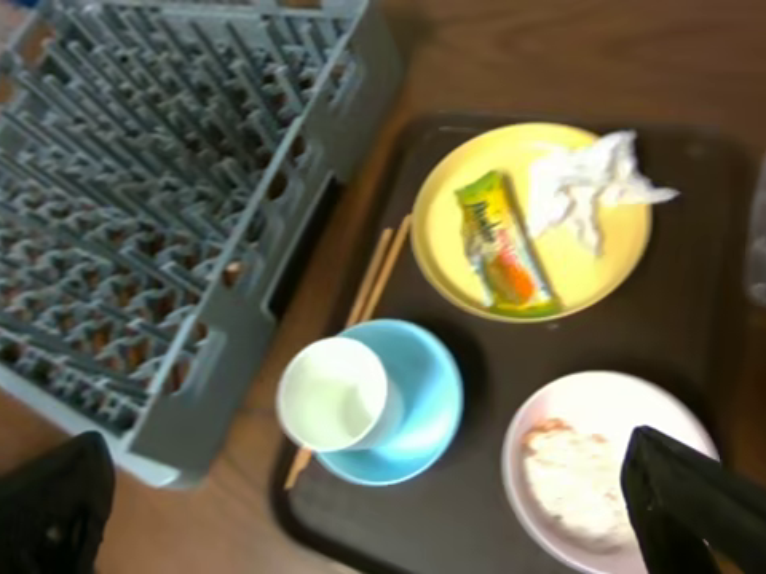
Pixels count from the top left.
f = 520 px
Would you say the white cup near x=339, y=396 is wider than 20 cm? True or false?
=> False.
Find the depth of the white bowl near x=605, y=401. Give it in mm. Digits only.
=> 333
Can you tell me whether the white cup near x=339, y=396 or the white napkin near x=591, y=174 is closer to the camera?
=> white cup
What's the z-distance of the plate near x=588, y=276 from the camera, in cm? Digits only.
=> 40
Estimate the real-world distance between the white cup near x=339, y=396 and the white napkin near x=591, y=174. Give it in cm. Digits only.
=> 26
